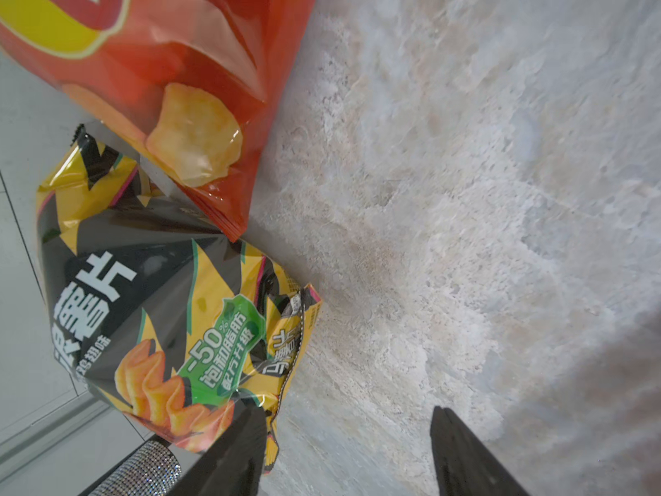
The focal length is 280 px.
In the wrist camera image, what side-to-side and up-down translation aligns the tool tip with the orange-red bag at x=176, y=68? left 0.060 m; up 0.099 m
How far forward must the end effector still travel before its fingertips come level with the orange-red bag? 0.051 m
